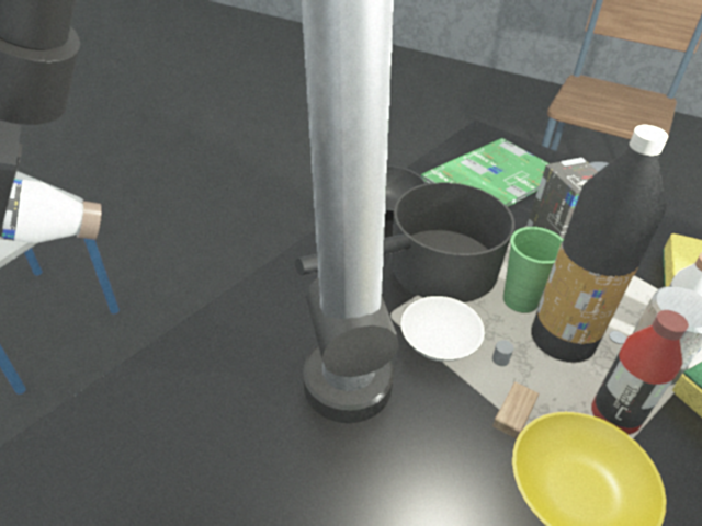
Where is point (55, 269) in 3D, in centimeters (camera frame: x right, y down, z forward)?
(-109.8, 2.3, 214.0)

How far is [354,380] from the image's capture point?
2.131 ft

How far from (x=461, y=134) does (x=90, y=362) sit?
1.368 m

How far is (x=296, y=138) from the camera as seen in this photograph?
114.01 inches

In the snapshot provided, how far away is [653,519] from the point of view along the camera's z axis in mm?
566

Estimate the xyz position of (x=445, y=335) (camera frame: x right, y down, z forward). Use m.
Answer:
(0.127, 0.098, 0.768)

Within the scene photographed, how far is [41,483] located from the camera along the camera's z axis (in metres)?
0.605

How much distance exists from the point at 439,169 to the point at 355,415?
55.8cm

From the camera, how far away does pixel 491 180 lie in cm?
104.1

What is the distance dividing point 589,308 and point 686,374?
0.479 feet

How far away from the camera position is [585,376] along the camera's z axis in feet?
2.394

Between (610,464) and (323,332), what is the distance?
0.351 meters

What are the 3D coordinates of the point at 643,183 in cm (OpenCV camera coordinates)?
(29.6, -8.0, 57.9)

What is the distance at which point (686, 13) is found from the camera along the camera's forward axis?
84.69 inches

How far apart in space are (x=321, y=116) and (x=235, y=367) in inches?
15.68

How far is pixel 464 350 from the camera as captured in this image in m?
0.743

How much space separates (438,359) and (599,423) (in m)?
0.194

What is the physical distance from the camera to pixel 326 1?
37.3 cm
